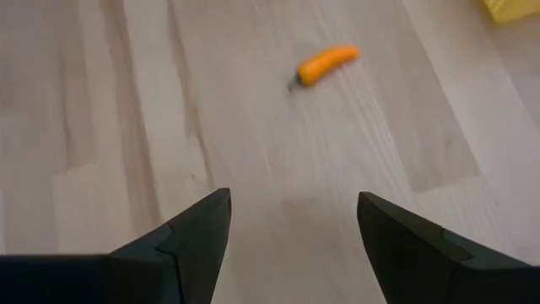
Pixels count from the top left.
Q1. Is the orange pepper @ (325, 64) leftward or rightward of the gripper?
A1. Right

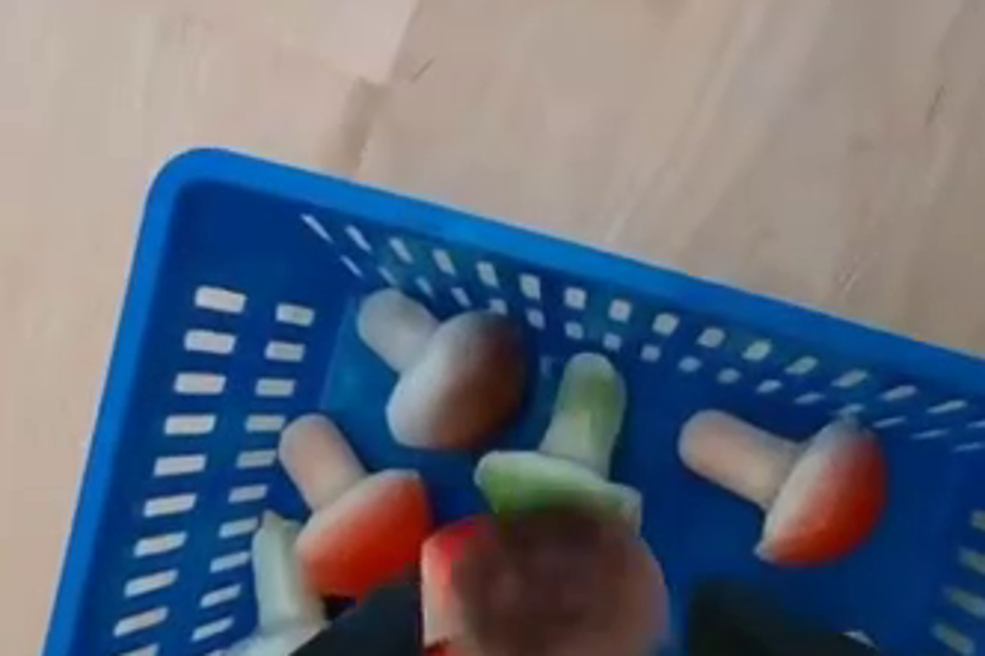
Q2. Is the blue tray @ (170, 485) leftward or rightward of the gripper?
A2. Left

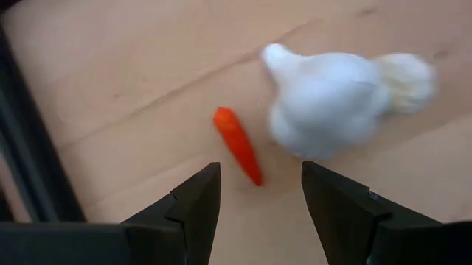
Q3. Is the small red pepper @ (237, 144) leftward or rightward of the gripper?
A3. Left

